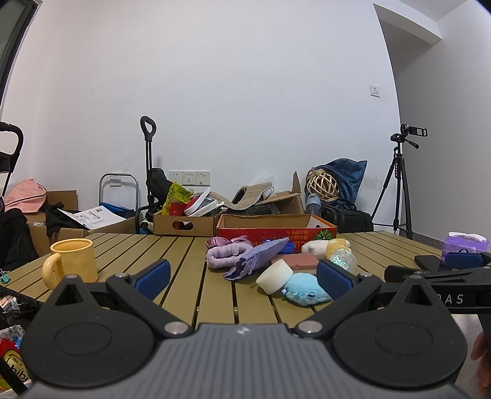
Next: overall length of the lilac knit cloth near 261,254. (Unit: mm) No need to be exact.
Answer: 150 mm
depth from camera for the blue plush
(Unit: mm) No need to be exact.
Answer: 325 mm
